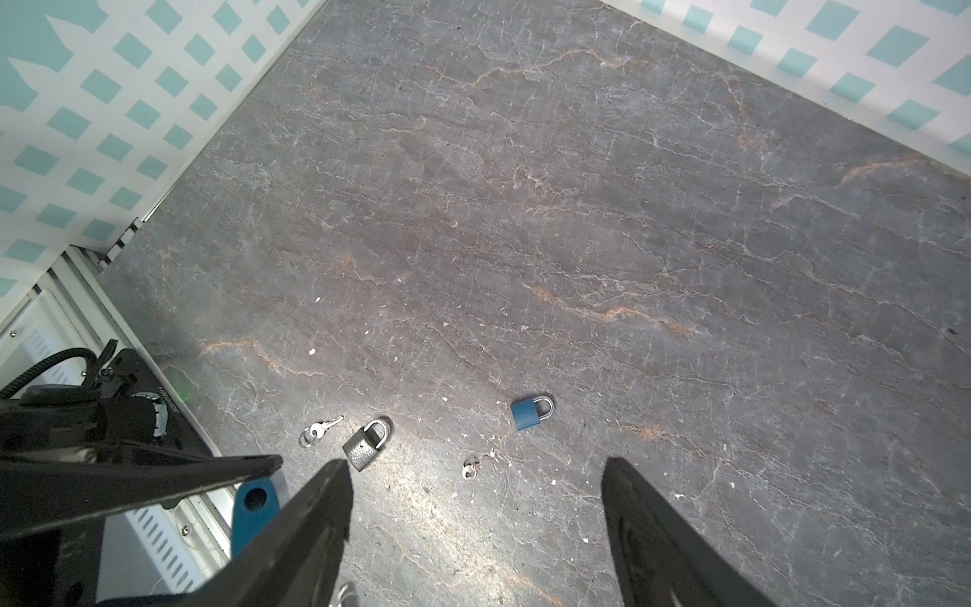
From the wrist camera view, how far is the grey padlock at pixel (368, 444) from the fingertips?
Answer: Around 30.9 cm.
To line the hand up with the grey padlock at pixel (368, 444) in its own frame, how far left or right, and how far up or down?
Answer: 11.3 cm to the left, then 21.2 cm down.
